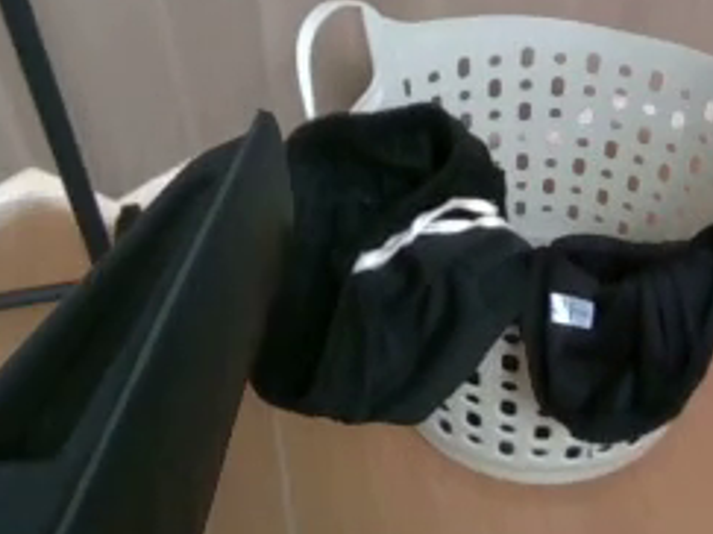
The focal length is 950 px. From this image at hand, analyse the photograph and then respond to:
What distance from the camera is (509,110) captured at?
3.399 ft

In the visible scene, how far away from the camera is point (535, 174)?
42.48 inches

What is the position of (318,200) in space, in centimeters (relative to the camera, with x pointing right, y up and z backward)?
(-2.4, 5.1, -75.8)

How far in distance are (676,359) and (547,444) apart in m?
0.22

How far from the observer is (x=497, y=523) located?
0.94m

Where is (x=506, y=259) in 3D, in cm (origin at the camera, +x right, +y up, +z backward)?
(11.3, 0.5, -70.3)

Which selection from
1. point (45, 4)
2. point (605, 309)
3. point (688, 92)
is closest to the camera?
point (605, 309)

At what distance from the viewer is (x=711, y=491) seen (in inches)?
36.83

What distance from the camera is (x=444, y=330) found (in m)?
0.70

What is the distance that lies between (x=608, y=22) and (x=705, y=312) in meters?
0.67

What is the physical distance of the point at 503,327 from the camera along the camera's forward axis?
69.9 centimetres

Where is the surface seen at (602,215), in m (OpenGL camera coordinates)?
(0.288, 0.059, -1.080)

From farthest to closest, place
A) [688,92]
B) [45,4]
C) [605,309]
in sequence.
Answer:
1. [45,4]
2. [688,92]
3. [605,309]

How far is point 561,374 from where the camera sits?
0.69 m

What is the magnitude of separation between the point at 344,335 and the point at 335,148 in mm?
166

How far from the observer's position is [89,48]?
1146 millimetres

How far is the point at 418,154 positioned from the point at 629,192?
1.222ft

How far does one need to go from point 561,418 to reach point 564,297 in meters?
0.09

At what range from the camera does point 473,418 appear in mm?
893

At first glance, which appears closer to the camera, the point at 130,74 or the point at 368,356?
the point at 368,356

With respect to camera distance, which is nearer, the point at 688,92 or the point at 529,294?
the point at 529,294

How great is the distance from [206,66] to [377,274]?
0.60 m
